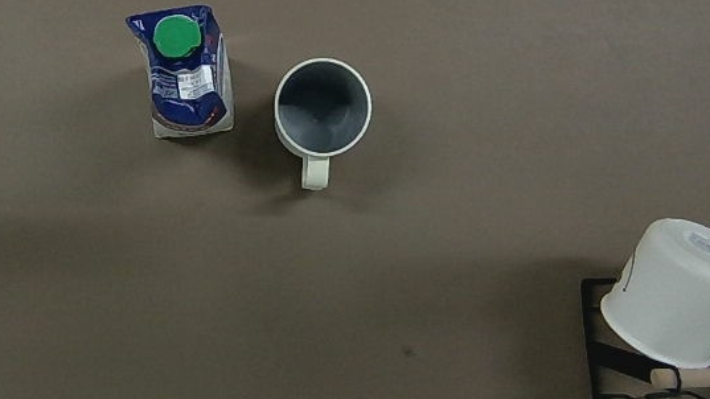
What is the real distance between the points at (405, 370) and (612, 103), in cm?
31.7
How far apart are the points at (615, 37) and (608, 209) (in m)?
0.164
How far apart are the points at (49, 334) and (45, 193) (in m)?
0.131
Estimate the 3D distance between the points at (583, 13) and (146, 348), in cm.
52.3
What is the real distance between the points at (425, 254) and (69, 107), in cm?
36.1
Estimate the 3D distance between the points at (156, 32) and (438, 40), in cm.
31.8
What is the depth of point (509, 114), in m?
0.855
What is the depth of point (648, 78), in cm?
85.4
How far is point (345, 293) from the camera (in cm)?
84.0
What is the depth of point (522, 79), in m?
0.856
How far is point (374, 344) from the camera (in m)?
0.837
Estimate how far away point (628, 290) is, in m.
0.724
